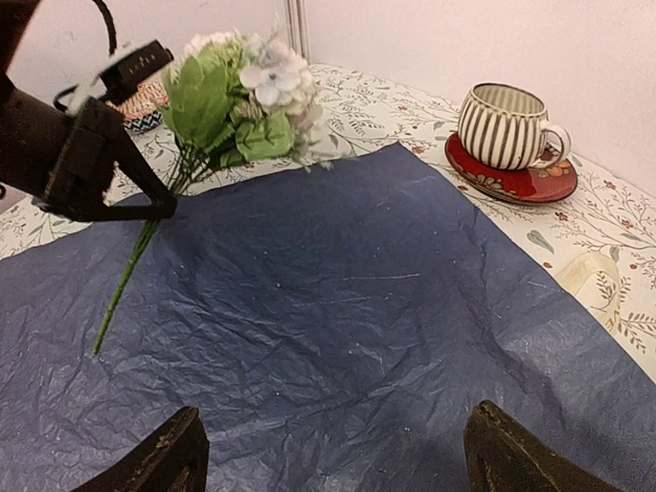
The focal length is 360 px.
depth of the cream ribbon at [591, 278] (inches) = 10
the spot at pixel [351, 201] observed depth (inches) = 13
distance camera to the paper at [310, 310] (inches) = 10
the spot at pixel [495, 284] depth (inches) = 9
